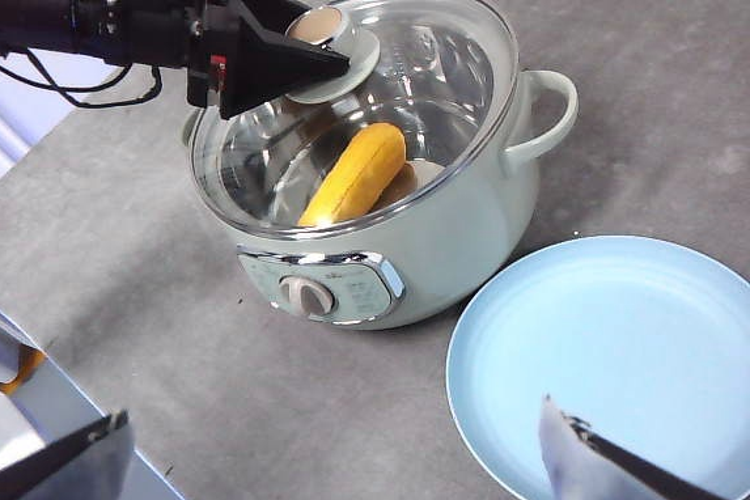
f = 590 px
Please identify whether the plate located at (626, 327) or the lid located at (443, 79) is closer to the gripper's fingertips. the plate
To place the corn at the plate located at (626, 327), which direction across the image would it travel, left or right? right
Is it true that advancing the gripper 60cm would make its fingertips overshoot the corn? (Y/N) Y
